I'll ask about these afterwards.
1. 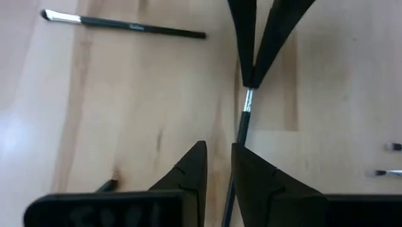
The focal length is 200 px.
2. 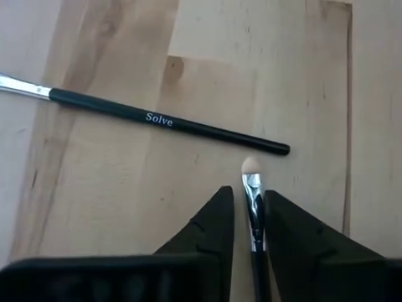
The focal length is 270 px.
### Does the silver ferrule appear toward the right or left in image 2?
Left

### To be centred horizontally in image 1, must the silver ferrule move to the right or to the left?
Right

